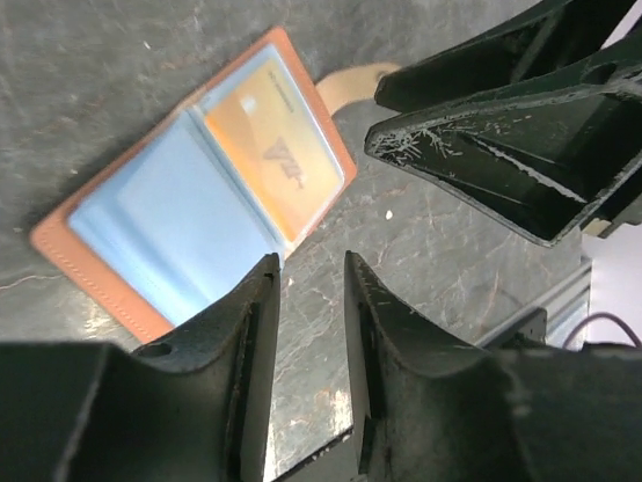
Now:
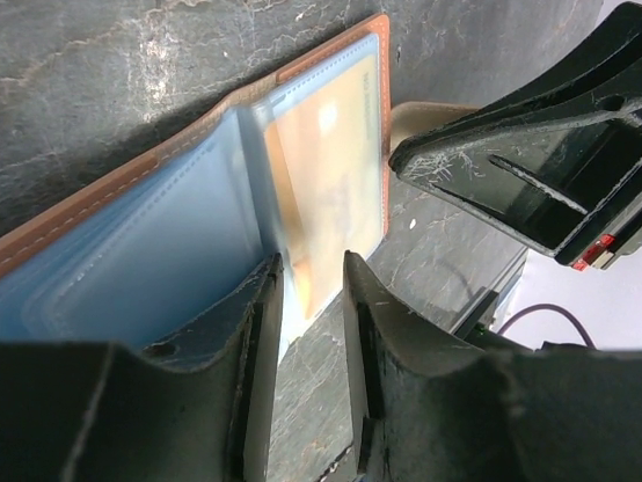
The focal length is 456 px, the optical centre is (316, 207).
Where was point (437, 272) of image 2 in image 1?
[438, 267]
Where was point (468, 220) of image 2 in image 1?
[466, 224]
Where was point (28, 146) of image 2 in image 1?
[100, 133]
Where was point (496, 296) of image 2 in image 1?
[542, 311]
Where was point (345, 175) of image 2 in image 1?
[297, 163]
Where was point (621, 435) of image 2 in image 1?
on the gripper
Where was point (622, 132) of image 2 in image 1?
moved
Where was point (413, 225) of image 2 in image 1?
[389, 216]
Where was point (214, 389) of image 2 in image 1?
on the gripper
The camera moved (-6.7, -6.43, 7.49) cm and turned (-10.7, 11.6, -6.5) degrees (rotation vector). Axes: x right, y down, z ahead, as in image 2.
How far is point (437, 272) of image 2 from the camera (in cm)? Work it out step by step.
In image 1: (438, 267)
Lens distortion: small
Without the rotation = (438, 267) rotated by (10.7, -11.6, 6.5) degrees = (340, 189)
Shift in x = 340 - 437 = -97 px
Pixels from centre = 340 - 316 = 24 px
Depth = (focal length * move right - pixels from centre * move ahead) / shift = (456 * (-6.7) - 24 * 7.49) / (-97) = (-3055.2 - 179.76) / (-97) = -3234.96 / (-97) = 33.4 cm
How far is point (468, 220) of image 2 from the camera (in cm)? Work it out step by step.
In image 1: (466, 224)
Lens distortion: small
Without the rotation = (466, 224) rotated by (10.7, -11.6, 6.5) degrees = (372, 151)
Shift in x = 372 - 468 = -96 px
Pixels from centre = 372 - 316 = 56 px
Depth = (focal length * move right - pixels from centre * move ahead) / shift = (456 * (-6.7) - 56 * 7.49) / (-96) = (-3055.2 - 419.44) / (-96) = -3474.64 / (-96) = 36.2 cm
